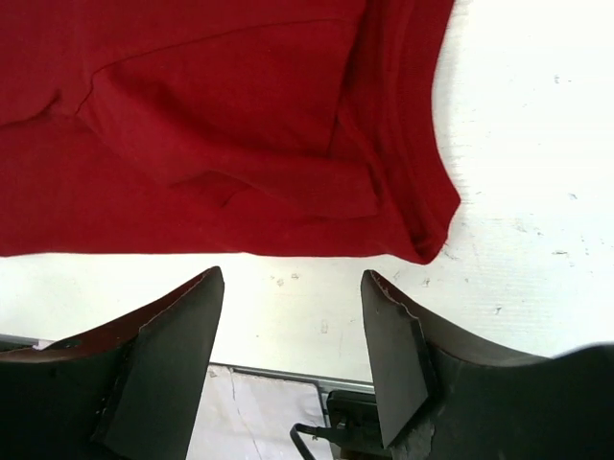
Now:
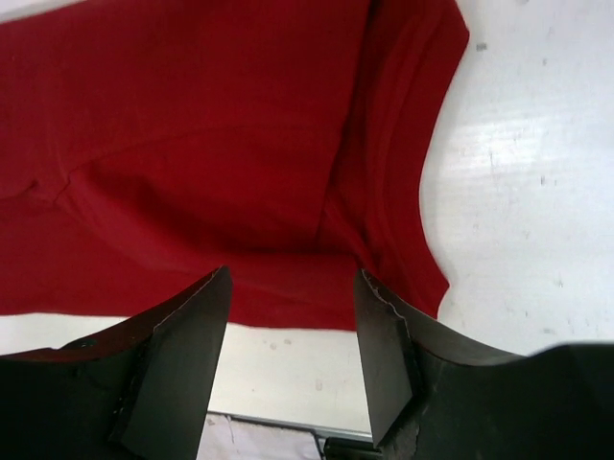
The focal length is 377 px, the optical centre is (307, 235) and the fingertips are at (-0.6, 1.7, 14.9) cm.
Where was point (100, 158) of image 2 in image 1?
[122, 62]
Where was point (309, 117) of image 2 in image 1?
[327, 9]
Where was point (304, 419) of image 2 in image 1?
[308, 368]
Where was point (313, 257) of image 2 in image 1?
[325, 164]
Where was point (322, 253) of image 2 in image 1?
[334, 163]
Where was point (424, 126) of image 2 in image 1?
[440, 13]
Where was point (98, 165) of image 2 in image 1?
[120, 69]
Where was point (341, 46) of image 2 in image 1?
out of view
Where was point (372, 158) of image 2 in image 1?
[387, 52]
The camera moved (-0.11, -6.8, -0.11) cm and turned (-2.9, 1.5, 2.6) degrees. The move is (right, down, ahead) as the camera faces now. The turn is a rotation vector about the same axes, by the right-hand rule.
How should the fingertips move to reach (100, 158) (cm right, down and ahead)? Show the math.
Match in image 1: (122, 62)
Lens distortion: small
With the camera's turn undone = (122, 62) rotated by (2.9, -1.5, -2.6) degrees = (96, 45)
Parallax in y = 45 - 158 = -113 px
Pixels from centre = 45 - 235 = -190 px
Depth = (focal length * move down - pixels from centre * move ahead) / parallax = (377 * (-6.8) - (-190) * (-0.11)) / (-113) = (-2563.6 - 20.9) / (-113) = -2584.5 / (-113) = 22.9 cm
Right of the camera ≈ -12.8 cm
Down from the camera ≈ -4.7 cm
Offset = (right, down, depth) - fingertips = (-12.8, -4.7, 22.9) - (-0.6, 1.7, 14.9) = (-12.2, -6.4, 8.0) cm
Between the fingers? no
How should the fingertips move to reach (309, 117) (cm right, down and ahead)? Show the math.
Match in image 1: (327, 9)
Lens distortion: small
With the camera's turn undone = (327, 9) rotated by (2.9, -1.5, -2.6) degrees = (307, -18)
Parallax in y = -18 - 117 = -135 px
Pixels from centre = -18 - 235 = -253 px
Depth = (focal length * move down - pixels from centre * move ahead) / parallax = (377 * (-6.8) - (-253) * (-0.11)) / (-135) = (-2563.6 - 27.83) / (-135) = -2591.43 / (-135) = 19.2 cm
Right of the camera = (x - centre x) * depth / focal length = (309 - 307) * 19.2 / 377 = 0.1 cm
Down from the camera = (y - centre y) * depth / focal length = (117 - 235) * 19.2 / 377 = -6.0 cm
Offset = (right, down, depth) - fingertips = (0.1, -6.0, 19.2) - (-0.6, 1.7, 14.9) = (0.7, -7.7, 4.3) cm
Between the fingers? no
